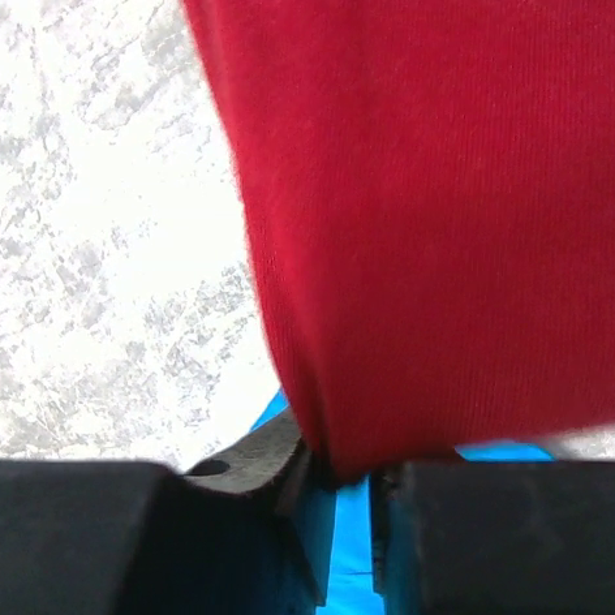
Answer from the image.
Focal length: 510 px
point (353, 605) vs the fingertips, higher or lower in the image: lower
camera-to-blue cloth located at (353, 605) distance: 25.6 cm
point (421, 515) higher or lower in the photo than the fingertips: lower
